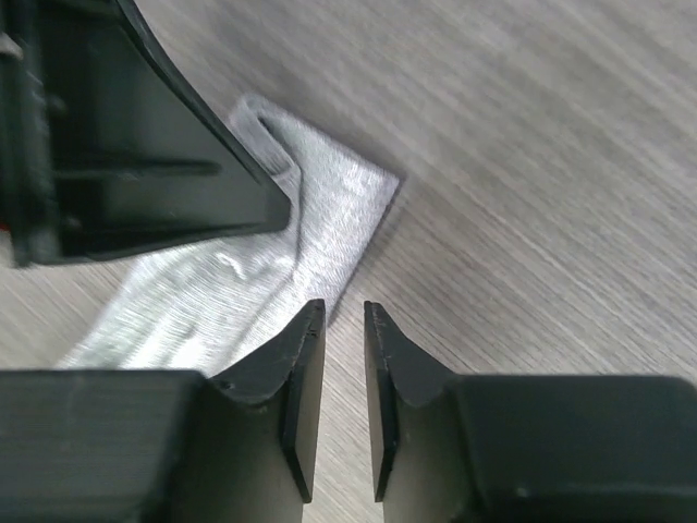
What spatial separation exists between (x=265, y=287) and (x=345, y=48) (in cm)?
10.3

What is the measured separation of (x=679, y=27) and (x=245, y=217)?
15.7 cm

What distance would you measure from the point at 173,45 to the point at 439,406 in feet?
0.676

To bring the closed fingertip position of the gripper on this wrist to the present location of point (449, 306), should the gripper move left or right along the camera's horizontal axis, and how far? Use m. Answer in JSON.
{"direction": "right", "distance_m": 0.044}

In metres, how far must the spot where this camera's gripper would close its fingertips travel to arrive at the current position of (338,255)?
0.033

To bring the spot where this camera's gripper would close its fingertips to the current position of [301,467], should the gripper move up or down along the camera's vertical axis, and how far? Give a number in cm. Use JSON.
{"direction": "down", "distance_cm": 2.9}

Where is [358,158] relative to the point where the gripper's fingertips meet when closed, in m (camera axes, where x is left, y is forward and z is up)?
(-0.006, 0.020, 0.059)

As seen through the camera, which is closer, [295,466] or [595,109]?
[295,466]

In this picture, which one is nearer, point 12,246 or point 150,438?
point 150,438

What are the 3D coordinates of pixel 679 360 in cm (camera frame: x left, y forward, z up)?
(-12.2, 15.6, -3.7)

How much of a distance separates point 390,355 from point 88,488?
70mm

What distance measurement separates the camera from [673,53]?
140 mm

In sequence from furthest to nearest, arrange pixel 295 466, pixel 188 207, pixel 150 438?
pixel 188 207 > pixel 295 466 > pixel 150 438

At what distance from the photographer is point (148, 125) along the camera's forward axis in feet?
0.392

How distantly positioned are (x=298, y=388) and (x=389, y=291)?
0.320ft

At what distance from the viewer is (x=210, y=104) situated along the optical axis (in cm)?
19.1

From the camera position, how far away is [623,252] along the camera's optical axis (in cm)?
15.5

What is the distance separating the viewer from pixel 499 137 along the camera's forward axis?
0.160m

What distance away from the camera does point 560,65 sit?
0.491ft

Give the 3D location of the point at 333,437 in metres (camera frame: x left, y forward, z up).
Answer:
(0.008, 0.204, -0.085)

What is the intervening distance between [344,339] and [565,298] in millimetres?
93

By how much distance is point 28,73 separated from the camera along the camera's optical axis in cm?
8.9

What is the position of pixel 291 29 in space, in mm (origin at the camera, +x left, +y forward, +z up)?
(24, 175, 95)

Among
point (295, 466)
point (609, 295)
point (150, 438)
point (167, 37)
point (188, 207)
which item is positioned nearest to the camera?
point (150, 438)

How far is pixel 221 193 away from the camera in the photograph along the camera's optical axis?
0.466 feet

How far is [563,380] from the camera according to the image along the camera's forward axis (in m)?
0.035

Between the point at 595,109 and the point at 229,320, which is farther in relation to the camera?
the point at 229,320
